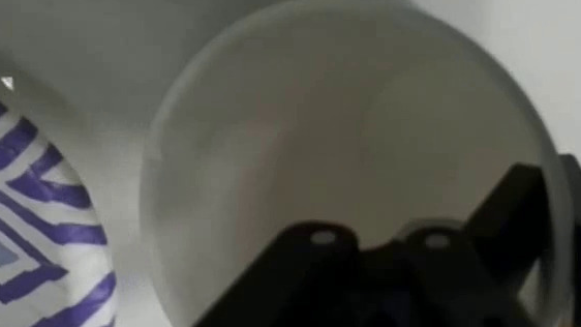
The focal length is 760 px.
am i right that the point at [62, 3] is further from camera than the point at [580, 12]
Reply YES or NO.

NO.

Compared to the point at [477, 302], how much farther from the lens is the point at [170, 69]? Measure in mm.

My estimate is 126 mm.

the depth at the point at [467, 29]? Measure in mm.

Maybe 277 mm.

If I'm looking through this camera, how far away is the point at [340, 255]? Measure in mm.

121 mm.

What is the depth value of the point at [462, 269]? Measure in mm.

114 mm from the camera.

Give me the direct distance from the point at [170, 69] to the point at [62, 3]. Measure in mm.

It's about 35 mm.

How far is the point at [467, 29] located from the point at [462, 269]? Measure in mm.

approx 181 mm

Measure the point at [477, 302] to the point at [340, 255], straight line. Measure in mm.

Somewhere around 26 mm.

